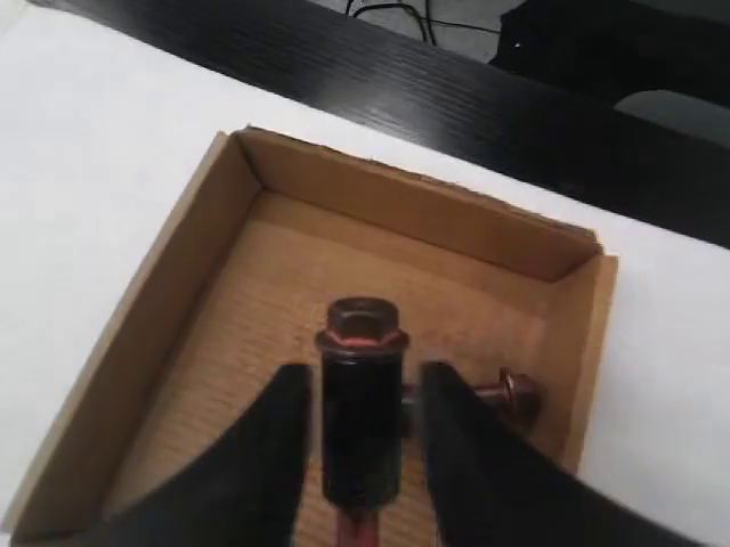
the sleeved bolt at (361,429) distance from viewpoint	4.5 inches.
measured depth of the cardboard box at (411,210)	9.0 inches.
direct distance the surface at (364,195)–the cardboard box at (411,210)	0.8 inches.
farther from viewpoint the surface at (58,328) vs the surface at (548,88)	The surface at (548,88).
